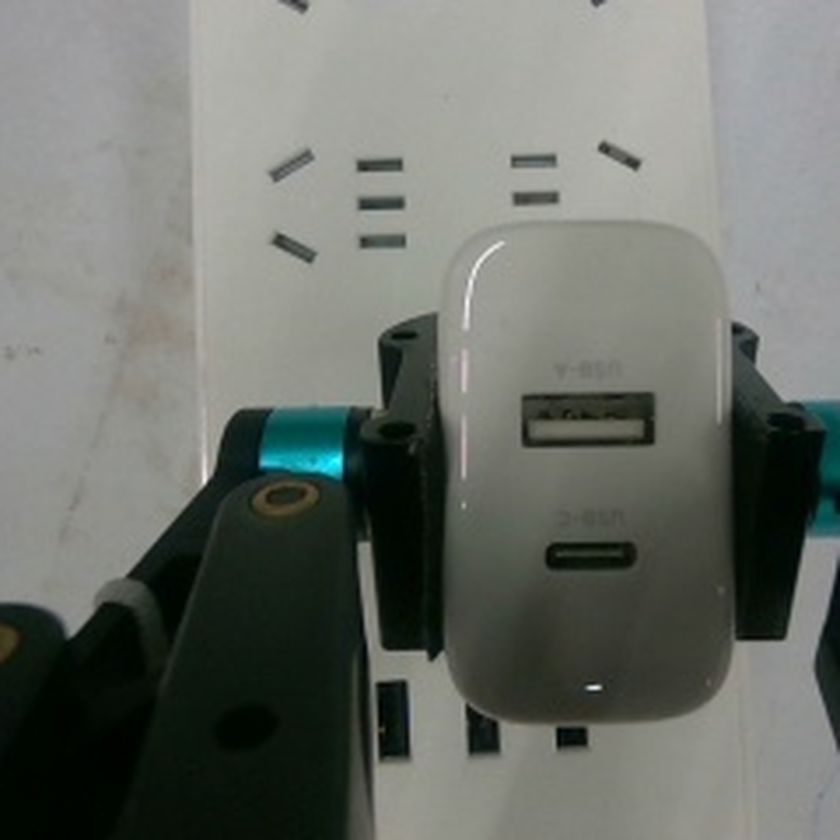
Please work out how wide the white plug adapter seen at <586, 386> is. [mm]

32

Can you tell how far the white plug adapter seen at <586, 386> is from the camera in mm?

87

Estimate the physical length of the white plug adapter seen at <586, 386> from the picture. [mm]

58

